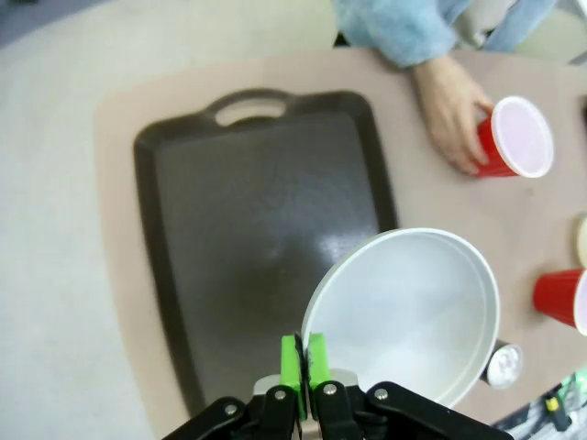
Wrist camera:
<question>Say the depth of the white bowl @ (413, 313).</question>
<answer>~16.8 centimetres.</answer>
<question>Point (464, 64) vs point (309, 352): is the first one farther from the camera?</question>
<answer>Yes.</answer>
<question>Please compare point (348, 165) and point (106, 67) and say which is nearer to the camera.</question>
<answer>Point (348, 165).</answer>
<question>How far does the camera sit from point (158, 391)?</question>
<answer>~35.1 centimetres.</answer>
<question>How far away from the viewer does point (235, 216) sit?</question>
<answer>~36.9 centimetres.</answer>
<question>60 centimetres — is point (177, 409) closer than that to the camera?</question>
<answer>Yes.</answer>
